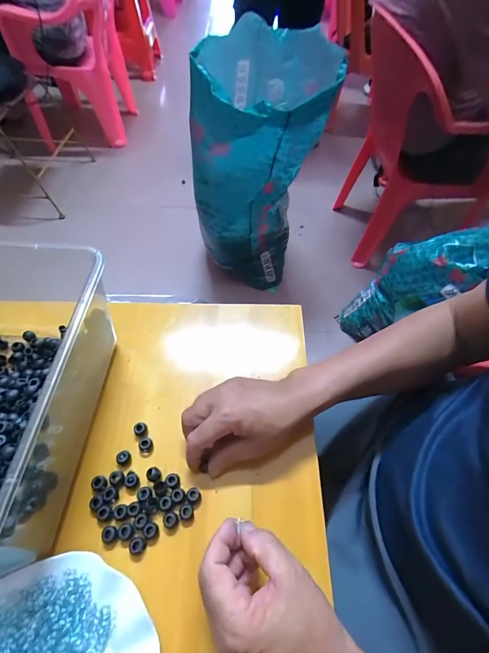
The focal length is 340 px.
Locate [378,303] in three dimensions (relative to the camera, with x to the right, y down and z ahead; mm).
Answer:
(373, -64, 945)

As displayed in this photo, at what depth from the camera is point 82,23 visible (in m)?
1.372

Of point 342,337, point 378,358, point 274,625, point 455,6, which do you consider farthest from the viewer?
point 342,337

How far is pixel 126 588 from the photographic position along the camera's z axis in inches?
11.61

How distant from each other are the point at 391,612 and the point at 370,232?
0.997 meters

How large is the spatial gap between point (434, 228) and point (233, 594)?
1.616 meters

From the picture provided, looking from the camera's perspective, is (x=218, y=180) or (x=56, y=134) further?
(x=56, y=134)

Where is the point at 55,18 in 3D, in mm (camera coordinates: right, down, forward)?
(-762, -1239, 1425)

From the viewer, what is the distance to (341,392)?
35.7 cm

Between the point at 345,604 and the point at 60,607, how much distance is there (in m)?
0.287

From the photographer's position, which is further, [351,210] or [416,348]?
[351,210]

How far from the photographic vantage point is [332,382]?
1.183 feet

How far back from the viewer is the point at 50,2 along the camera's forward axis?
4.413ft

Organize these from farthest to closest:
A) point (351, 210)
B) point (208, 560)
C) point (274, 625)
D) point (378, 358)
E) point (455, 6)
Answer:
point (351, 210), point (455, 6), point (378, 358), point (208, 560), point (274, 625)

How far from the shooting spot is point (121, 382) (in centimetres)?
42.8

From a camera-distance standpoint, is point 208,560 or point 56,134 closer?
point 208,560

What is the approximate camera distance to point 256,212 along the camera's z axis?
922 mm

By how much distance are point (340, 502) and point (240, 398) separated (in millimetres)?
209

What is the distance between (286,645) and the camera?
0.713ft

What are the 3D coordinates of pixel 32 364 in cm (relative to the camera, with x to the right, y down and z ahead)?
(-26.2, 4.8, 42.2)

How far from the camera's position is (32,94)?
4.723 ft

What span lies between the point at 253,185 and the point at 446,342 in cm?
62.4

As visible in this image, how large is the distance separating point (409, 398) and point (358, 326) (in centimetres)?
57.2
